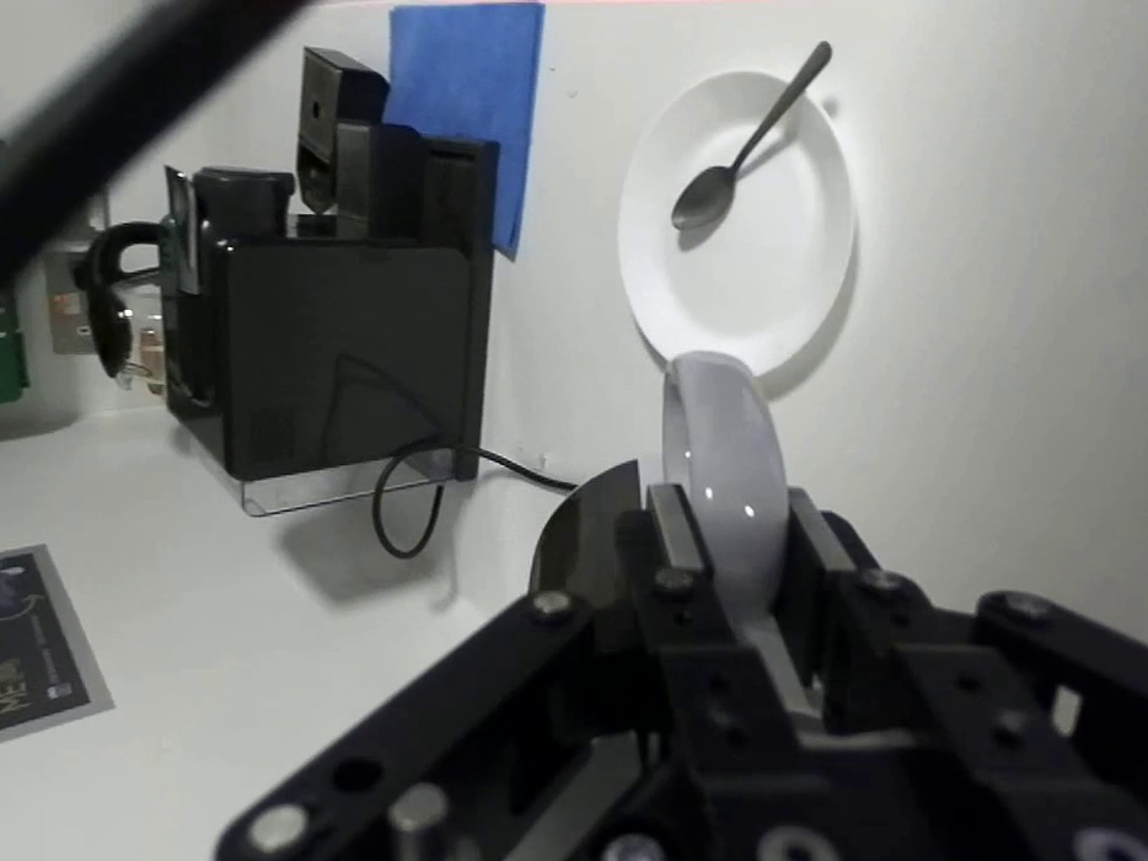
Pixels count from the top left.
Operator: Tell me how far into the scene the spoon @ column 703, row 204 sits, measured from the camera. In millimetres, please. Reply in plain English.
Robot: The spoon @ column 703, row 204 appears at a camera distance of 533 mm.
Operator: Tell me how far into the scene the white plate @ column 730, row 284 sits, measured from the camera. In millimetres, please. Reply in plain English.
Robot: The white plate @ column 730, row 284 appears at a camera distance of 538 mm.
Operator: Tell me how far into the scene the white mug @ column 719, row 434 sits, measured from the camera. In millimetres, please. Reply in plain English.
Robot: The white mug @ column 719, row 434 appears at a camera distance of 164 mm.
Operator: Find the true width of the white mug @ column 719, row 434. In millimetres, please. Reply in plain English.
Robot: The span of the white mug @ column 719, row 434 from edge to edge is 19 mm.
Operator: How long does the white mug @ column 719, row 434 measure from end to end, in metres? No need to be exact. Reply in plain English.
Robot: Taking its longest dimension, the white mug @ column 719, row 434 measures about 0.06 m.
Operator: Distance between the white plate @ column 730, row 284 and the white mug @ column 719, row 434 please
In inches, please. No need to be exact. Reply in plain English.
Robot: The 3D distance between the white plate @ column 730, row 284 and the white mug @ column 719, row 434 comes to 16 in.
